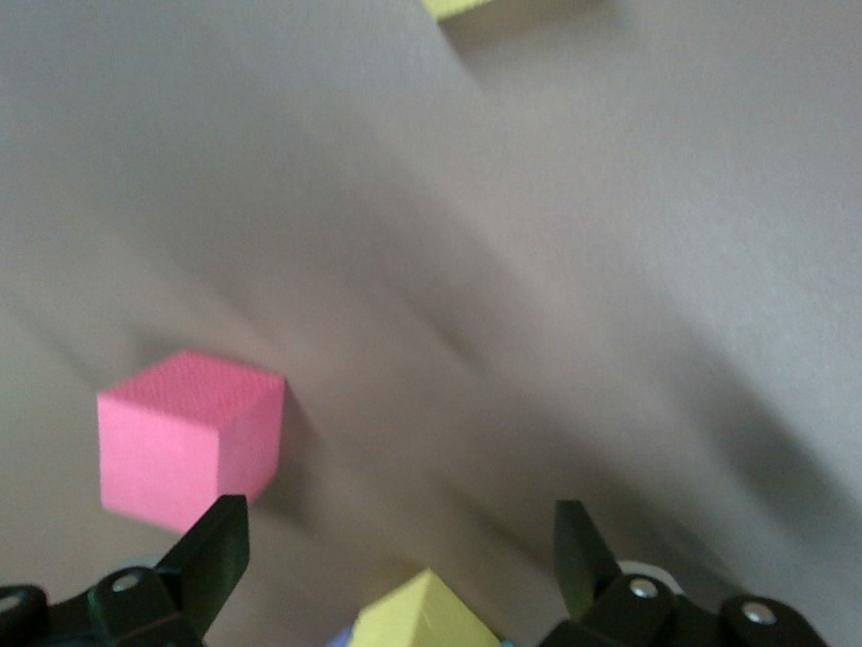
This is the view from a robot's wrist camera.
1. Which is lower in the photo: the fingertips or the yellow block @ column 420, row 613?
the yellow block @ column 420, row 613
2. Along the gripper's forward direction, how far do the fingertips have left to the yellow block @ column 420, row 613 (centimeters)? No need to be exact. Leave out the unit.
9
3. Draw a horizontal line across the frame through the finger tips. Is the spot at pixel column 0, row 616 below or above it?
below
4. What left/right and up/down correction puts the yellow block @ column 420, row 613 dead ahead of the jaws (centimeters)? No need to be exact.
0 right; 9 down
